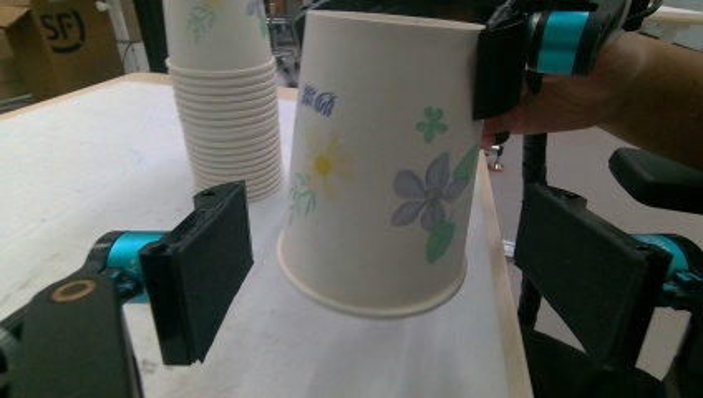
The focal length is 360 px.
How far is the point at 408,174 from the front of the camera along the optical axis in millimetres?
95

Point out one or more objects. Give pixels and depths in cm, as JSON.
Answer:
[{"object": "table", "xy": [75, 158], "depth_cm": 32.7}]

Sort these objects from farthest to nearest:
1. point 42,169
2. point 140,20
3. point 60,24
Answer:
point 60,24 > point 140,20 > point 42,169

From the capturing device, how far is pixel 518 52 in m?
0.086

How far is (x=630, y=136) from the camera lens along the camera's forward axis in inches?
9.50

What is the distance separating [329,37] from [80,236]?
0.782 ft

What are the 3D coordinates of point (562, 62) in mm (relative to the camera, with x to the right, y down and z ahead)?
(54, -35, 91)

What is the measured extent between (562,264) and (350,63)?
0.230 ft

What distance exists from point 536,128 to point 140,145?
0.350 metres

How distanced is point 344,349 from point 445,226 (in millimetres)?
103

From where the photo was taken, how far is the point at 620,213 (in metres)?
1.386

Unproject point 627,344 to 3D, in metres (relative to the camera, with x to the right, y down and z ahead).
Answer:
(0.053, 0.028, 0.068)

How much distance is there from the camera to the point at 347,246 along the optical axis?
0.105 m

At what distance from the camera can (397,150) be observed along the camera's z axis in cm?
9.3

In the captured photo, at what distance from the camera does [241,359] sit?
171 mm

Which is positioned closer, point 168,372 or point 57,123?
point 168,372

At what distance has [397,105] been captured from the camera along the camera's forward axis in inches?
3.47

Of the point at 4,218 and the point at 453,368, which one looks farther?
the point at 4,218
